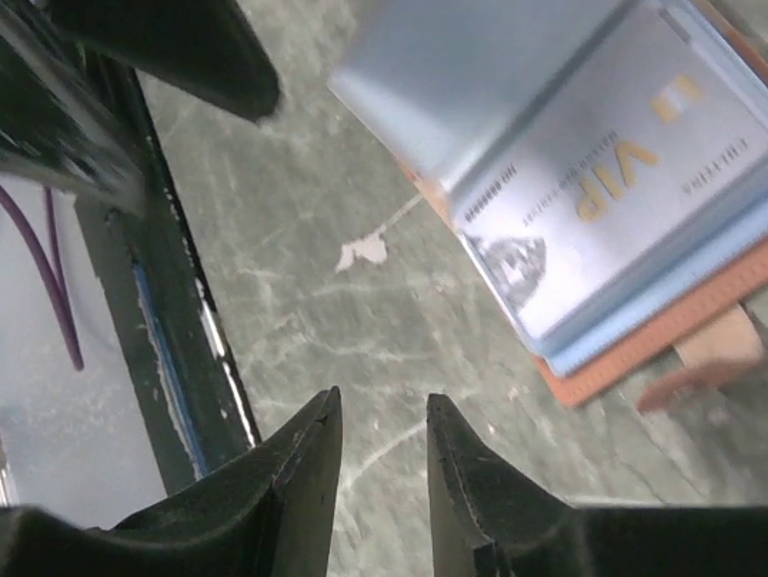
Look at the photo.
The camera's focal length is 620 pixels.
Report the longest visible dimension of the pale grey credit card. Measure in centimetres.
Around 8.8cm, longest side.
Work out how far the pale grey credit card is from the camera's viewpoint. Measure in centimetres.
Approximately 16.8cm.
